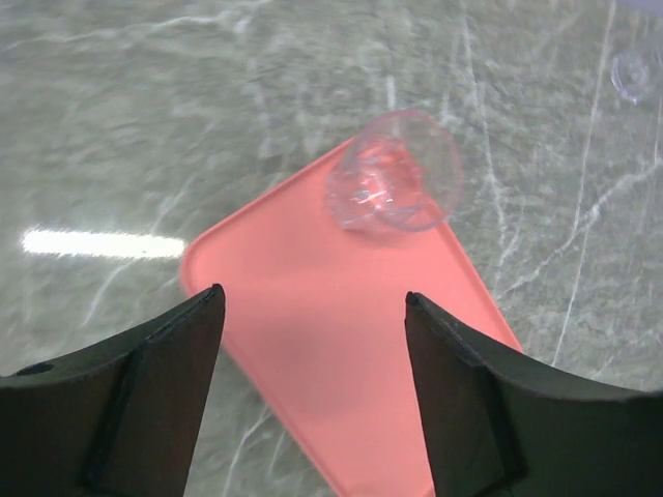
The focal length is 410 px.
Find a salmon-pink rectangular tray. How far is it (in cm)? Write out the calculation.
Position in the image: (316, 290)
Opposite edges: (268, 402), (463, 252)
Span in the image = sqrt((463 - 268)**2 + (402 - 252)**2) = 246 px
True span ~ 22.0 cm
Depth = focal length * true span / span in the image = 410 * 22.0 / 246 = 36.7 cm
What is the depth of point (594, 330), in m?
0.455
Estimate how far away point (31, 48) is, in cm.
28.1
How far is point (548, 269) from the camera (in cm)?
43.6
